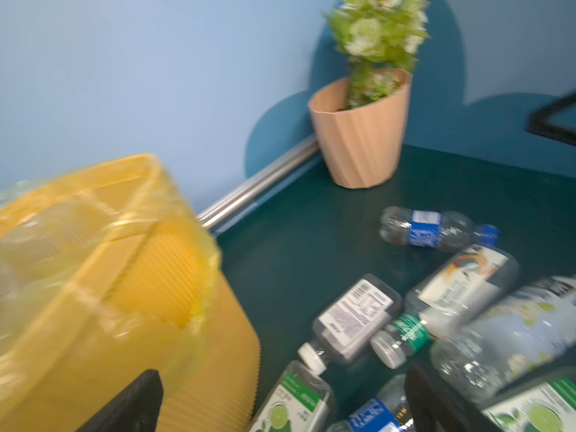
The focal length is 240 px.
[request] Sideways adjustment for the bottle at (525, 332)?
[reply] Right 263 mm.
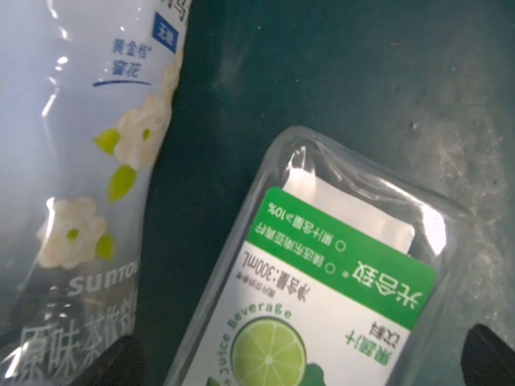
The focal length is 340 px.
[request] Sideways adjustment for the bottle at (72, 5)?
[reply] Left 59 mm.
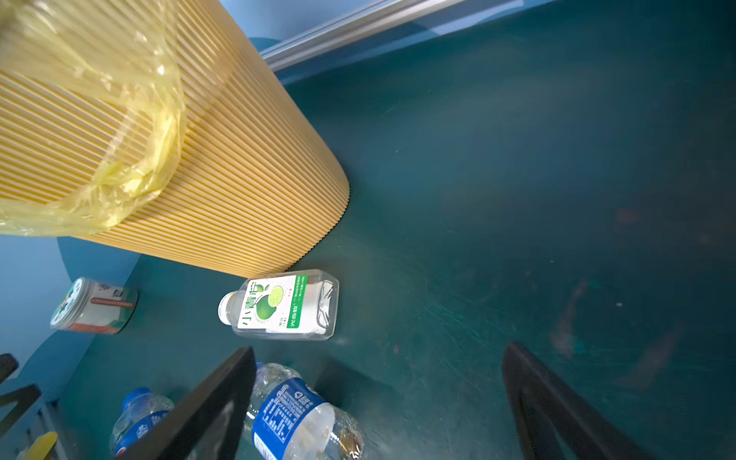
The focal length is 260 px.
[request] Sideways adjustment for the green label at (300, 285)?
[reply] Left 75 mm.
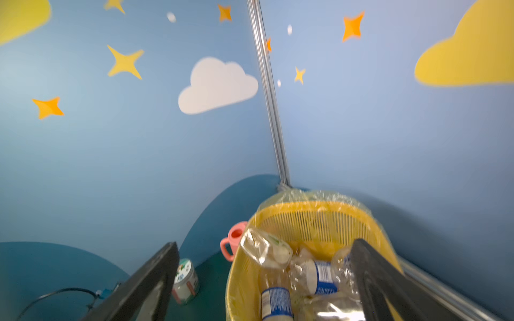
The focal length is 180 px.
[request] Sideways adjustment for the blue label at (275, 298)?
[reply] Right 33 mm.
